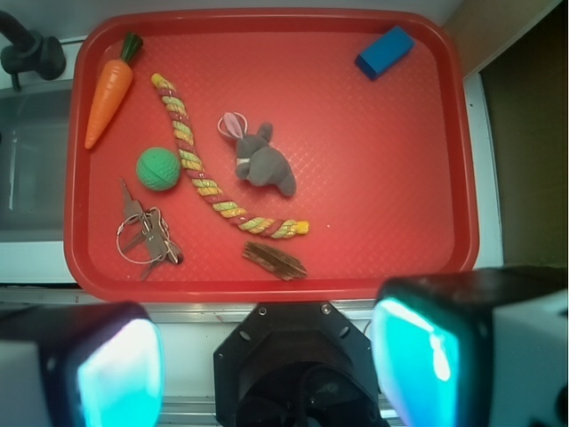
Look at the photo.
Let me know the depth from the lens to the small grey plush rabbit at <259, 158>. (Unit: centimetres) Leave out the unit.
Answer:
26.4
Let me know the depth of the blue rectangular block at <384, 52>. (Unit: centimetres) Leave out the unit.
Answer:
30.3
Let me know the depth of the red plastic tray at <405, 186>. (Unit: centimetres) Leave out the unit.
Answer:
30.3
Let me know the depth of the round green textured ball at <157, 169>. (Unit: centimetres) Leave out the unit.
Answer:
26.5
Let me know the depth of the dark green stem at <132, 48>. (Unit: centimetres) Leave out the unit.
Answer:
29.6
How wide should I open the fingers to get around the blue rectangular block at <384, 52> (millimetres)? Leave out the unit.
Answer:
32
